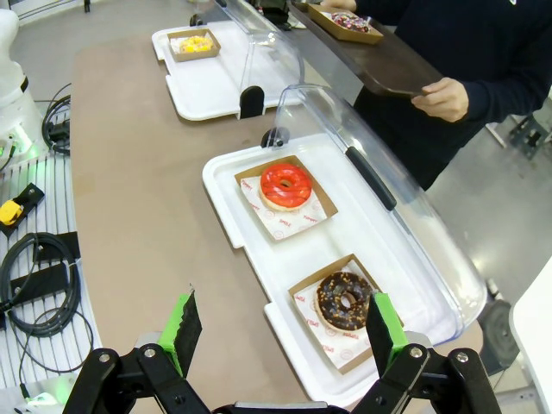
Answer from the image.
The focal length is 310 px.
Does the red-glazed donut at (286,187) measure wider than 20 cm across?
no

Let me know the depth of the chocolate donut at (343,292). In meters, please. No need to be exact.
roughly 0.44 m

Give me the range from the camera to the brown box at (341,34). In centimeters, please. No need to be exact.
roughly 57 cm

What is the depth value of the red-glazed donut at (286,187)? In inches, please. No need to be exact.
roughly 21 in

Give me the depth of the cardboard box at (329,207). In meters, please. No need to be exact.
roughly 0.53 m

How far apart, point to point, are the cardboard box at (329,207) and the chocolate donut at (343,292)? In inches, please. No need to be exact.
roughly 6 in

